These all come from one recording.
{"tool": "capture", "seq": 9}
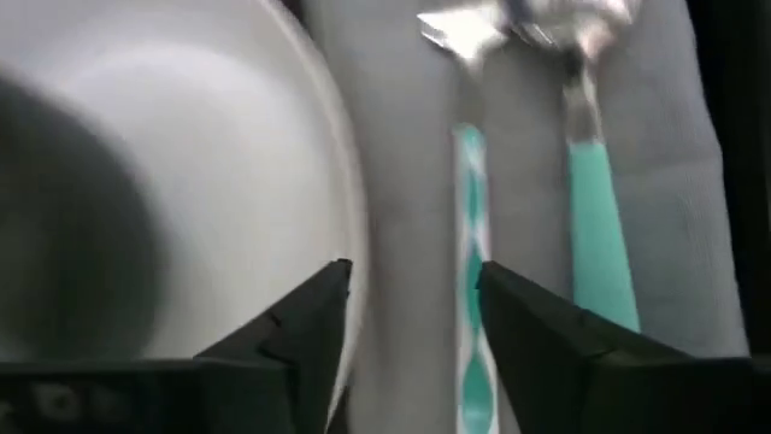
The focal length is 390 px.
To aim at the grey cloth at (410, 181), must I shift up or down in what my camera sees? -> up
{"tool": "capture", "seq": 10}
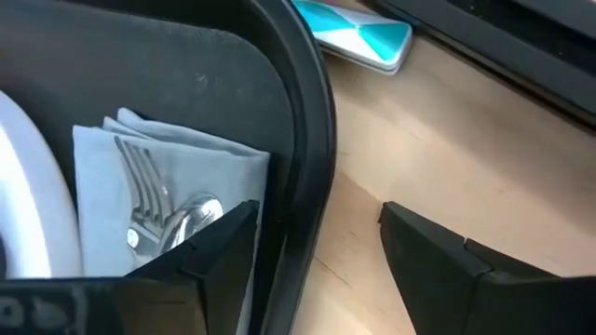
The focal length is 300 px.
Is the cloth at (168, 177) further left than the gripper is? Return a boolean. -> true
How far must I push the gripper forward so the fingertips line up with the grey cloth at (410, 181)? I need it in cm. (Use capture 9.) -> 4.4 centimeters
